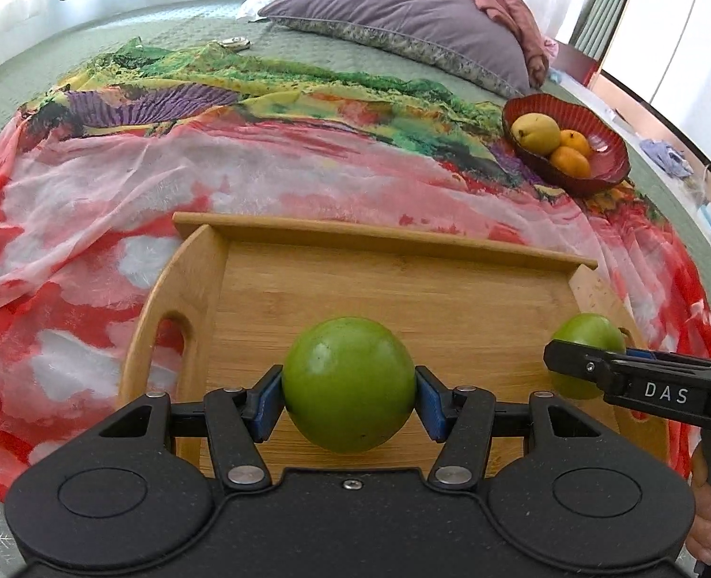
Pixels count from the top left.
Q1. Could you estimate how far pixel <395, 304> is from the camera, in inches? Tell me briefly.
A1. Roughly 9.1 inches from the viewpoint.

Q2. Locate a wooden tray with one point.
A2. <392, 291>

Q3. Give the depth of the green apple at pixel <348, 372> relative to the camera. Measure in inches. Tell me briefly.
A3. Roughly 4.6 inches from the viewpoint.

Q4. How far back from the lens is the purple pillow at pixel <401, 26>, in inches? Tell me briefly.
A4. That's 24.1 inches.

